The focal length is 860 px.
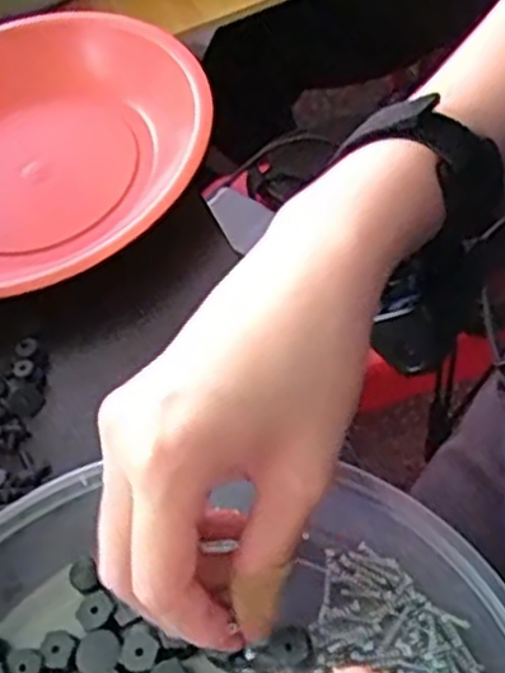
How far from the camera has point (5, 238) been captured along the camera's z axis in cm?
44.3

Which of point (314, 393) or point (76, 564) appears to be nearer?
point (314, 393)

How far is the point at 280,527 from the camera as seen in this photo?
0.263m

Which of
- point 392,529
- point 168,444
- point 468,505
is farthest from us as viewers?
point 468,505

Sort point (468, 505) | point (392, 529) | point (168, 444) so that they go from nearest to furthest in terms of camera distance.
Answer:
1. point (168, 444)
2. point (392, 529)
3. point (468, 505)

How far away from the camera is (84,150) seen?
466 mm

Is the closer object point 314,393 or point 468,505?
point 314,393

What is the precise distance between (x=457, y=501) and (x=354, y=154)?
265mm

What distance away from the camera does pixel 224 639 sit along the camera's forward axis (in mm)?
268

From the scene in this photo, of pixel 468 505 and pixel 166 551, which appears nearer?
pixel 166 551

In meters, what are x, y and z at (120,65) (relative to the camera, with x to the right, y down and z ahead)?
(-0.072, -0.148, 0.475)

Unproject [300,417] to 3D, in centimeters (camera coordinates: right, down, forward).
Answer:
(1.4, 2.4, 25.4)

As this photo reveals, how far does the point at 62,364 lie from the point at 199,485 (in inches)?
7.17

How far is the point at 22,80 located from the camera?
1.649 feet

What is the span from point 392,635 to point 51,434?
0.168m

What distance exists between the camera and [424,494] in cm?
54.8

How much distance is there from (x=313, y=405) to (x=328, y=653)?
0.096 metres

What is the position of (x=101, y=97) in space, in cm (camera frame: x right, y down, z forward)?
(-8.3, -13.2, 47.9)

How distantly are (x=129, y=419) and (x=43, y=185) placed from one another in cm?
25.0

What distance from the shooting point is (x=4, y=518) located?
0.312 metres

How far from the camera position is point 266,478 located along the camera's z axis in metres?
0.258

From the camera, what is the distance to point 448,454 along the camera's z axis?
531mm

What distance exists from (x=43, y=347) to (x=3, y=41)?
0.202m
